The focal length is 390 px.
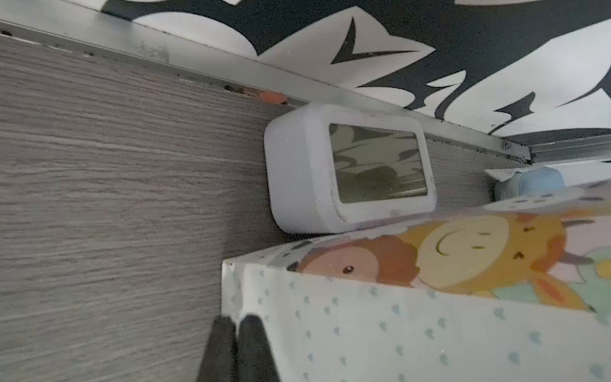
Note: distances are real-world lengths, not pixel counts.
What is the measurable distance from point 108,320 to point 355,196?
15.2 centimetres

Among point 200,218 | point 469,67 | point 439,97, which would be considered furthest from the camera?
point 439,97

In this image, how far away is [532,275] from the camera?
0.142 metres

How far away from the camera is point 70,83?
0.166m

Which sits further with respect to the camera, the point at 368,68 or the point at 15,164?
the point at 368,68

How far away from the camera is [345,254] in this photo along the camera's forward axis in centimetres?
19.4

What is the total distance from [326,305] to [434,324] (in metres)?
0.046

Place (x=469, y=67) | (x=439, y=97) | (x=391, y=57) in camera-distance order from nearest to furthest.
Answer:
(x=391, y=57)
(x=469, y=67)
(x=439, y=97)

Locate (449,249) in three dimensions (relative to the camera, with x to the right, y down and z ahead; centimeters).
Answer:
(5.3, 1.9, 16.9)

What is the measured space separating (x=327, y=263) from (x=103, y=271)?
0.344ft

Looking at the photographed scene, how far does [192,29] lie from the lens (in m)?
0.227

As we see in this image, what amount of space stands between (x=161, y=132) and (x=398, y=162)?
17.2cm

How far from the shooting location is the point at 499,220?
17.2 centimetres

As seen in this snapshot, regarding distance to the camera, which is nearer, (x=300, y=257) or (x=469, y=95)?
(x=300, y=257)

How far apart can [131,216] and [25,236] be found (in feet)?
0.161

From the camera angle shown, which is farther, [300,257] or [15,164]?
[300,257]

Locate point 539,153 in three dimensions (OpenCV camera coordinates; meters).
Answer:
(0.399, -0.071, 0.766)

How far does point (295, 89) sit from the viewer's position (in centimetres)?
31.6

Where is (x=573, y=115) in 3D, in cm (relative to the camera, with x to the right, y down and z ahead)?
(34.0, -9.9, 56.7)

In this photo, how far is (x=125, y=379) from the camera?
18.3 cm

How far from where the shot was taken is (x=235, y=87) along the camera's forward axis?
0.265 m

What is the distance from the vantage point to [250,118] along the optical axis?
10.02 inches

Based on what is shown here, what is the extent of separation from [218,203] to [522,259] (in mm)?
147
